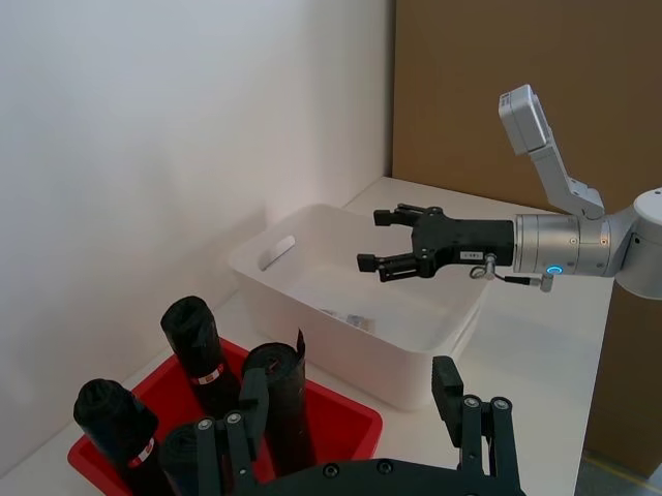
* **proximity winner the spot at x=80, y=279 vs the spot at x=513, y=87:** The spot at x=80, y=279
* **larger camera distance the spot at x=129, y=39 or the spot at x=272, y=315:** The spot at x=272, y=315
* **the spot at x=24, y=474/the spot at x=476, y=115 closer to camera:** The spot at x=24, y=474
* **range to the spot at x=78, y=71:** 15.0 in
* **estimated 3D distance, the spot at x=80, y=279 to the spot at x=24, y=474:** 8.3 in
